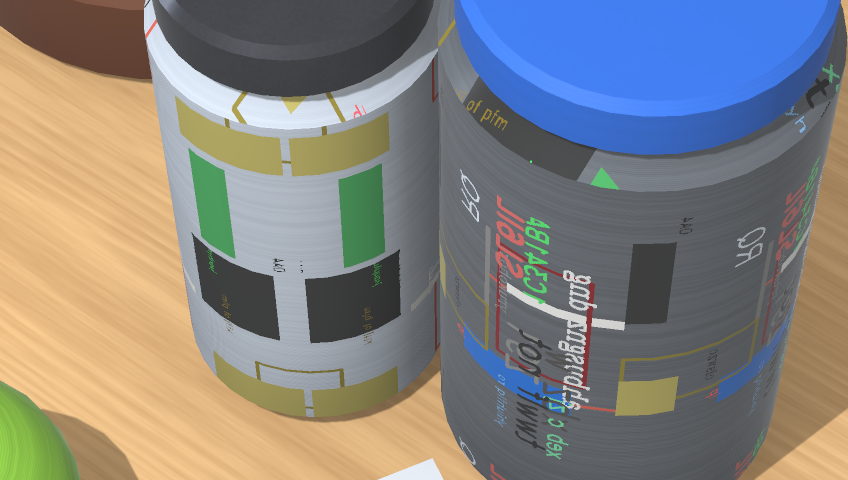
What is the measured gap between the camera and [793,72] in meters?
0.430

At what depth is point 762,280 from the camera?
1.565 ft

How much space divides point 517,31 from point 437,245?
0.109 m

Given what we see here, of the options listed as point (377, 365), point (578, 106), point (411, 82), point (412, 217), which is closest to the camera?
point (578, 106)

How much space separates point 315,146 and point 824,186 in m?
0.175

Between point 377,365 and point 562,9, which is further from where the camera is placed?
point 377,365

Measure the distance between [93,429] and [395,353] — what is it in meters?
0.075

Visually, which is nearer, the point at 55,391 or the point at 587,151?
the point at 587,151

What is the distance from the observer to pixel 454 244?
49.2 cm

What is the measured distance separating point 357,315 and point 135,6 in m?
0.116

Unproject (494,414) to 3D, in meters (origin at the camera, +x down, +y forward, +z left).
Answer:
(0.038, 0.522, -0.015)

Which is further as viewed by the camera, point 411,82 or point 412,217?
point 412,217

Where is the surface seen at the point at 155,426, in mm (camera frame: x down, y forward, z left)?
(43, 564, 62)

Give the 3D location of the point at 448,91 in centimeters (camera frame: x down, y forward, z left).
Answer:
(-2.8, 45.6, -0.5)

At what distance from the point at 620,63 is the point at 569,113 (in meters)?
0.013

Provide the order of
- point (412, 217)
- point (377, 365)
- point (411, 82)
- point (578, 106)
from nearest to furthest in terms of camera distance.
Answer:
point (578, 106) → point (411, 82) → point (412, 217) → point (377, 365)

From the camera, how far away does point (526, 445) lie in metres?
0.523

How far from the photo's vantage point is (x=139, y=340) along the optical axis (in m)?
0.578

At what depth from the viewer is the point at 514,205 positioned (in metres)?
0.456

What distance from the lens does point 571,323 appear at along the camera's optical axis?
1.565ft

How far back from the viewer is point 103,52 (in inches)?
24.13

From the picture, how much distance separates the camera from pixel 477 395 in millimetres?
524

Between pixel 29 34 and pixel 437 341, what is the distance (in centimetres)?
14.0
